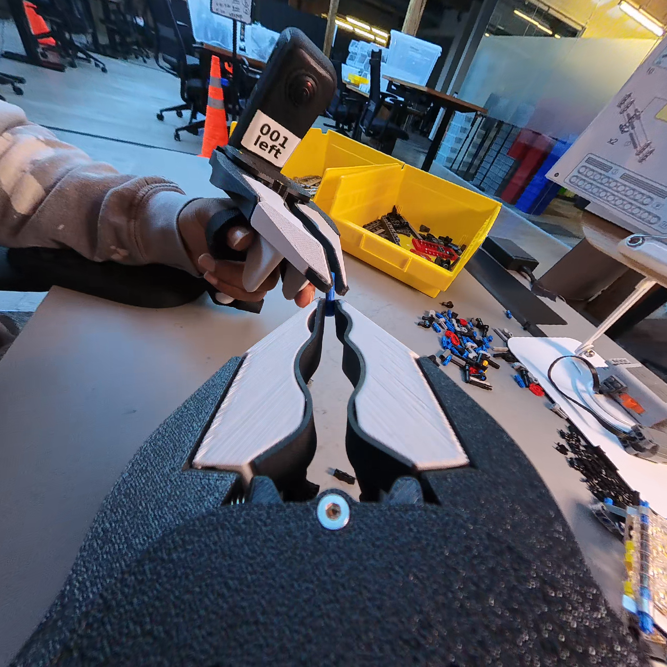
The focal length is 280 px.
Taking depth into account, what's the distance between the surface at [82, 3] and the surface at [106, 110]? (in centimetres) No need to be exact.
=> 244
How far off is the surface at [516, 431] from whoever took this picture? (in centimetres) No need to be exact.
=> 28
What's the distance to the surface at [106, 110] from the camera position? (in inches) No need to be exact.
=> 108
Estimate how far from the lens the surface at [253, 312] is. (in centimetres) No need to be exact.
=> 30
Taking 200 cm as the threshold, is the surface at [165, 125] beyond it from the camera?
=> yes
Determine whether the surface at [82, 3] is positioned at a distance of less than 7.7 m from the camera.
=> yes
